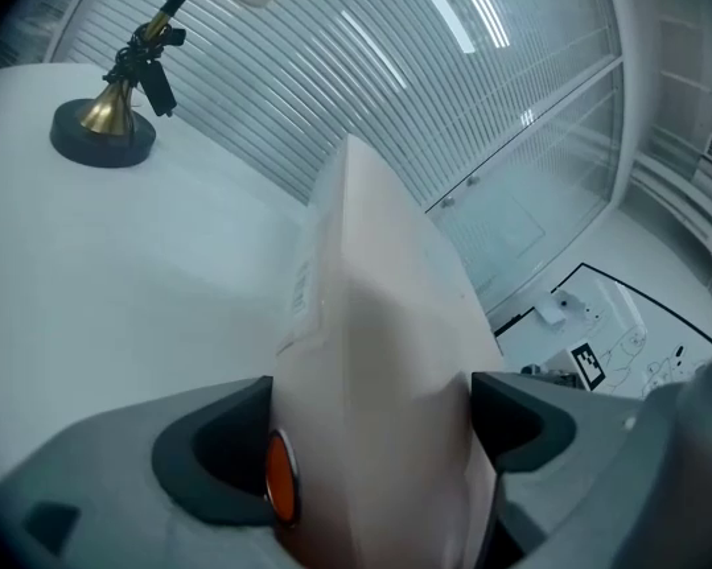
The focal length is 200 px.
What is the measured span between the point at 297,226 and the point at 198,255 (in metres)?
0.220

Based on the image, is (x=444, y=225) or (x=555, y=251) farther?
(x=555, y=251)

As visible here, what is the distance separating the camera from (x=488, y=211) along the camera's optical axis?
0.604 meters

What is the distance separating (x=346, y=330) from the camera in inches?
3.05

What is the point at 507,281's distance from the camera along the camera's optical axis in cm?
100.6

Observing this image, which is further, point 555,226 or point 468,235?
point 555,226

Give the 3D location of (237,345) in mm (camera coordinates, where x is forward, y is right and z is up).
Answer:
(143, -93, -47)

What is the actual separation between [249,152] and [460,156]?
53.0cm

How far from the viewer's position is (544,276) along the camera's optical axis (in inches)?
40.65

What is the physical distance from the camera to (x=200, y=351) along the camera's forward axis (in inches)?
4.60

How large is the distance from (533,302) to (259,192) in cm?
146.2

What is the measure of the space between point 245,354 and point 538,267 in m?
1.564

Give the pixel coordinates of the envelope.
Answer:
(379,383)

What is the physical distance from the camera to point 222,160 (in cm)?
29.2

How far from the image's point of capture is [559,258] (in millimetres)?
980

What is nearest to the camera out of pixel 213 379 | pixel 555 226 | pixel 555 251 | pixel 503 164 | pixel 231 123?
pixel 213 379

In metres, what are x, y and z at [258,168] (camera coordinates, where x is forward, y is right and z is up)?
(0.379, -0.216, 0.248)

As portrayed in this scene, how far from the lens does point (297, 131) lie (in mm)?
351
